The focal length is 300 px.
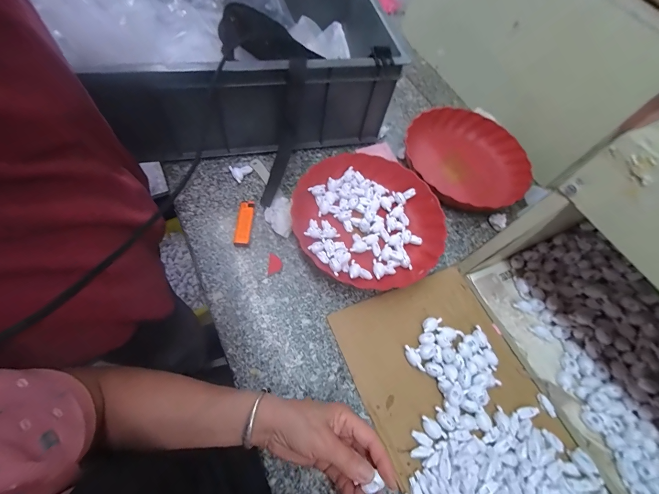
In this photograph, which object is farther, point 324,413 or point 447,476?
point 447,476

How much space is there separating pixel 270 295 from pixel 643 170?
0.423 metres

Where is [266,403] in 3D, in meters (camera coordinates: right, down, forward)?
(-0.065, 0.161, 0.312)

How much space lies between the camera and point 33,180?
0.229 m

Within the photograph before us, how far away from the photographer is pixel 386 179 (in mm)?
545

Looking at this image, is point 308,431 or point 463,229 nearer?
point 308,431

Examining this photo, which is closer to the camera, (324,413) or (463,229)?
(324,413)

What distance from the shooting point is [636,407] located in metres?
0.391

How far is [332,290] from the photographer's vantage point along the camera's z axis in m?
0.464

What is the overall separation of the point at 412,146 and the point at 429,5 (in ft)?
1.266

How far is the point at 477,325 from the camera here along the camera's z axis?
1.479ft

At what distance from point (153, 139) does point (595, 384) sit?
74.2 cm

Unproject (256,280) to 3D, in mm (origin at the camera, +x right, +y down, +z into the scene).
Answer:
(-110, 50, 454)

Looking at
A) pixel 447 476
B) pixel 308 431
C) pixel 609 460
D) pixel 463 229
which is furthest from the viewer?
pixel 463 229

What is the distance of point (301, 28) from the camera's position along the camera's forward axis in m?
0.683

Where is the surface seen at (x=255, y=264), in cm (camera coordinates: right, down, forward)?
(-11.4, 2.8, 46.5)

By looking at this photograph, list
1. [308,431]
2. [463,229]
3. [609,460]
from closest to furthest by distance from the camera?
[308,431], [609,460], [463,229]

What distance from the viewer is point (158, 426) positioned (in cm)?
29.8

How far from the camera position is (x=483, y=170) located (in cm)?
63.9

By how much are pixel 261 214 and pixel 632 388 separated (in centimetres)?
57.6

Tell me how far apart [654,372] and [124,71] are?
2.585 ft

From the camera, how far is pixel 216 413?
0.309 meters

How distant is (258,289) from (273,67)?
315 mm
